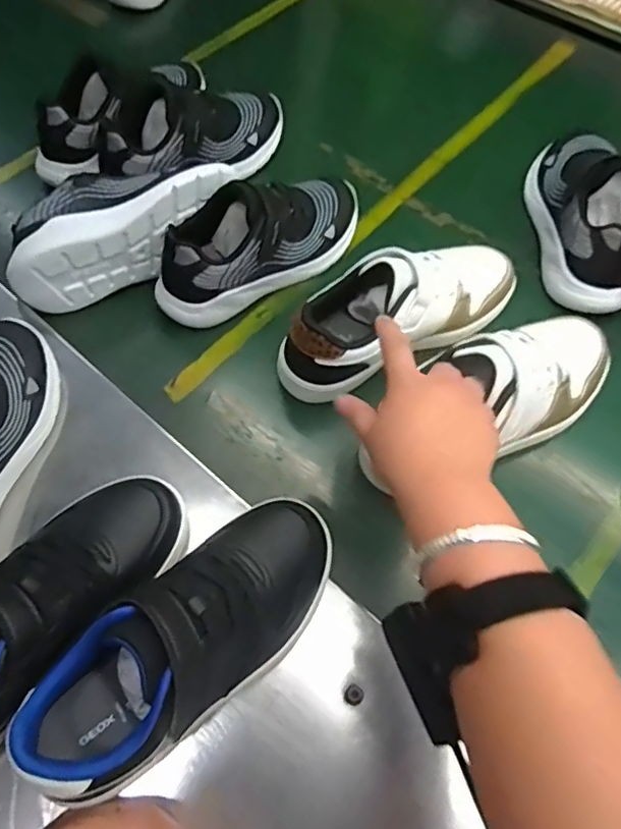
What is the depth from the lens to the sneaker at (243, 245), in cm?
55.7
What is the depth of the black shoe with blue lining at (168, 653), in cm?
35.5
